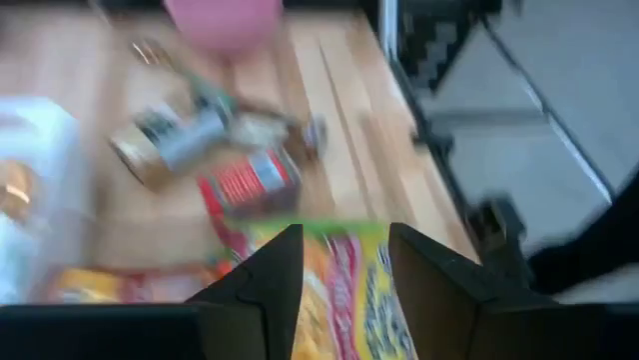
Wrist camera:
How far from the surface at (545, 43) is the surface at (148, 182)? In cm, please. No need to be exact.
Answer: About 262 centimeters.
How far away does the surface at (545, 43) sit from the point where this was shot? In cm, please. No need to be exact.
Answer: 212 centimeters.
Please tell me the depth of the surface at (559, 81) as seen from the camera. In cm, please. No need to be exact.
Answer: The surface at (559, 81) sits about 190 centimeters away.
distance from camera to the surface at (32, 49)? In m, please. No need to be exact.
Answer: 0.41 meters or so.
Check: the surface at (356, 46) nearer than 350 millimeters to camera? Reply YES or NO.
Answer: NO
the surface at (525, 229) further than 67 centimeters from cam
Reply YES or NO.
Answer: NO
